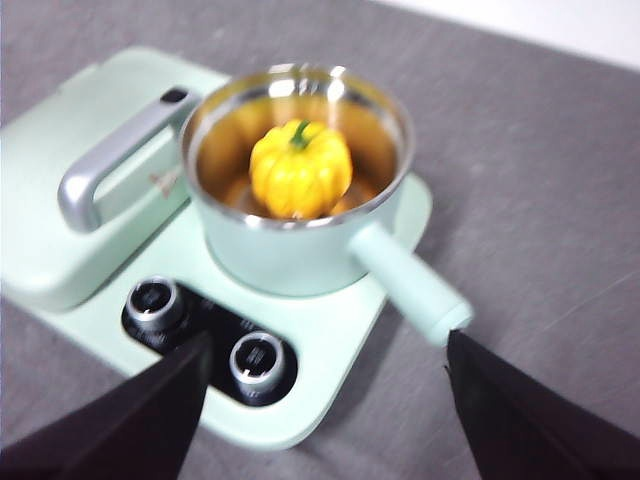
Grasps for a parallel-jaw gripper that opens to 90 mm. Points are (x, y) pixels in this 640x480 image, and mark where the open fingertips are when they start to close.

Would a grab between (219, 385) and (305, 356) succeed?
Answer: Yes

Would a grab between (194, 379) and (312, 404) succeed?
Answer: No

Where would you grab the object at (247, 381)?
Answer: [[217, 380], [305, 352]]

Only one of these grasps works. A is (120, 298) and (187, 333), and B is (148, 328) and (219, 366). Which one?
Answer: A

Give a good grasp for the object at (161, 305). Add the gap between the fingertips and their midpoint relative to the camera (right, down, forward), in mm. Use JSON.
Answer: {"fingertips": [[134, 273], [184, 347]], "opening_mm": 74, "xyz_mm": [-118, 49, 315]}

